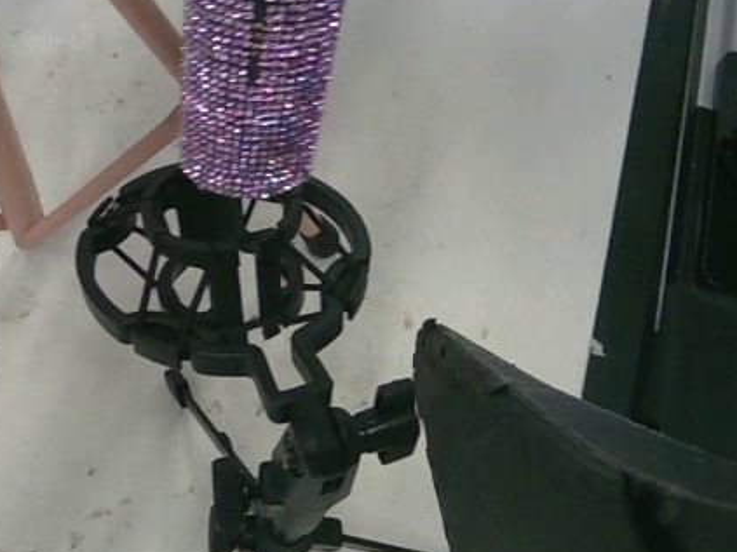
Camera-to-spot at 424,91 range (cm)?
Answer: 51.9
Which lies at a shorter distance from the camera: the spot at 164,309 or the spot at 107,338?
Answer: spot at 164,309
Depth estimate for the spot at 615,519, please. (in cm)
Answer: 7.8
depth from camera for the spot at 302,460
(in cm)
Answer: 19.7
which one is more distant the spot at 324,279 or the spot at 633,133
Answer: spot at 633,133
